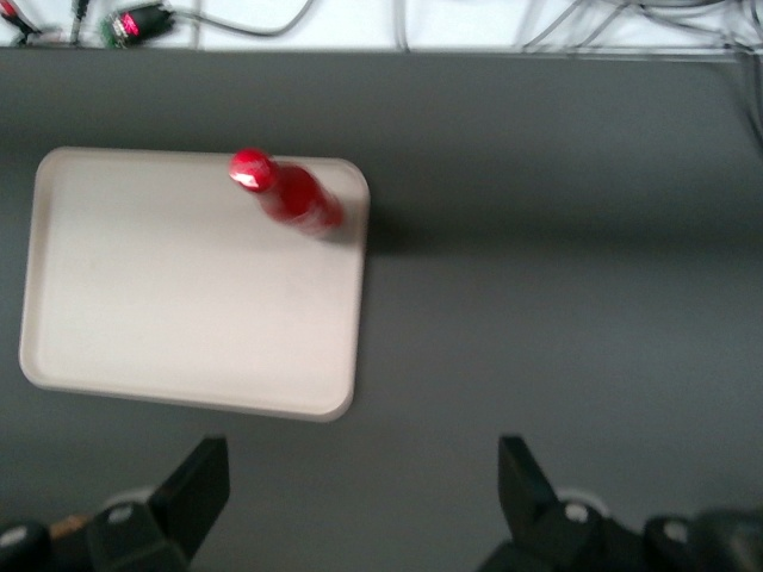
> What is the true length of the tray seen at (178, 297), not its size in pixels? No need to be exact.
roughly 388 mm
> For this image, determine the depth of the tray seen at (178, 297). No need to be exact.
roughly 506 mm
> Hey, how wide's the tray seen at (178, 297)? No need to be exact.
roughly 277 mm
